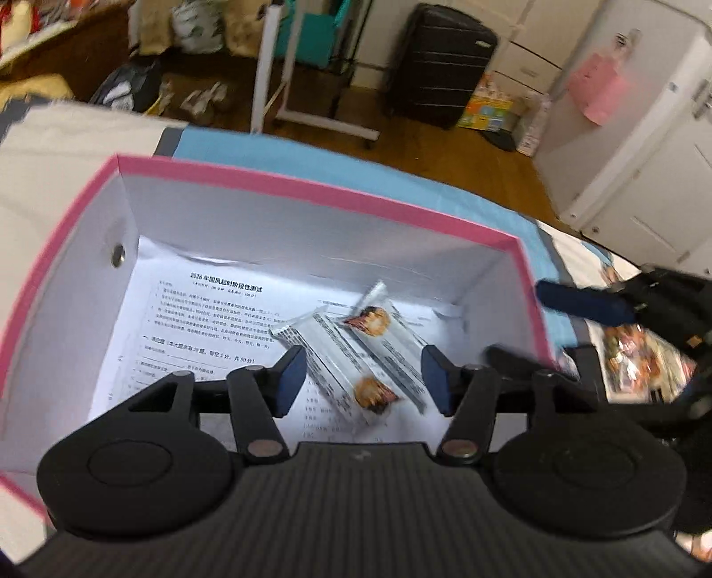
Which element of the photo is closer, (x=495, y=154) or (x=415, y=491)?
(x=415, y=491)

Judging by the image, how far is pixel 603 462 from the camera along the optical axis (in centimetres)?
4.4

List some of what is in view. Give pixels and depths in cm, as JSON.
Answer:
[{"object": "printed sheet", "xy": [187, 320], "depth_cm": 22.5}, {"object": "blue cover", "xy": [391, 185], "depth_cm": 37.1}, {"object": "pink-rimmed box", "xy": [312, 191], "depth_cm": 19.1}]

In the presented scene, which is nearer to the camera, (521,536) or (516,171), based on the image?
(521,536)

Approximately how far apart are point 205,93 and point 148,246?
42.75 inches

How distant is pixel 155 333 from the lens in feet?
0.694

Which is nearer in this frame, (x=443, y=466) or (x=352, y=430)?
(x=443, y=466)

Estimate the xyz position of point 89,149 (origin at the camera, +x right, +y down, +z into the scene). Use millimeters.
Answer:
(-337, -156, 287)

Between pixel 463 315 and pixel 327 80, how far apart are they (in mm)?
1378

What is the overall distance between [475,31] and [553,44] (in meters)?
0.557

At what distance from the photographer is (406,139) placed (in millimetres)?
1258

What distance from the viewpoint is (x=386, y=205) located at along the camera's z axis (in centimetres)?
19.8

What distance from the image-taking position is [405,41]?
3.627 feet

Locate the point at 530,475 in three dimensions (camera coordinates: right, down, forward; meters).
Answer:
(0.031, 0.037, 0.047)

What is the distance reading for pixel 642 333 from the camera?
0.332 metres

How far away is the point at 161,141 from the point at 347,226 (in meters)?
0.286

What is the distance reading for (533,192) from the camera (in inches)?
52.93

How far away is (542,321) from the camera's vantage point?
7.14 inches
